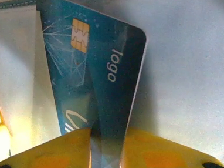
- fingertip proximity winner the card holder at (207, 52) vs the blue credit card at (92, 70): the blue credit card
